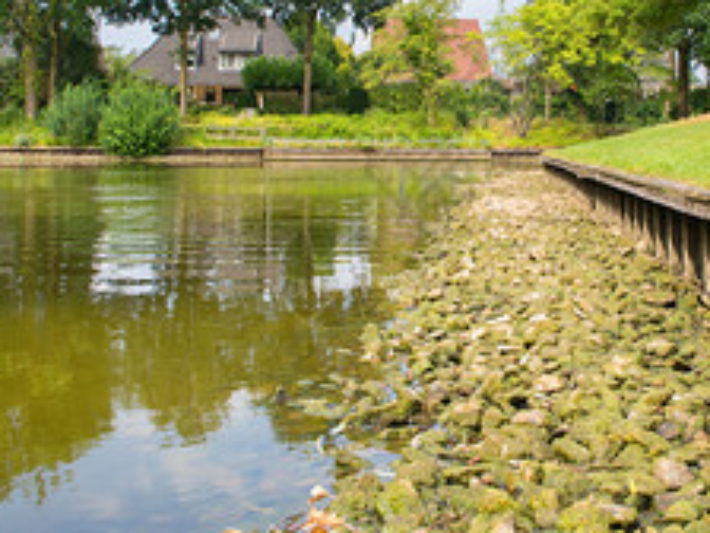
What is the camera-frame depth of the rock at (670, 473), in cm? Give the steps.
Edges: (652, 474), (692, 474)
True span parallel to the image plane ≈ 19.6 cm
Span in the image = 692 - 652 = 40 px
Focal length ≈ 860 px
Distance = focal length · true span / span in the image = 860 · 19.6 / 40 = 421.4 cm
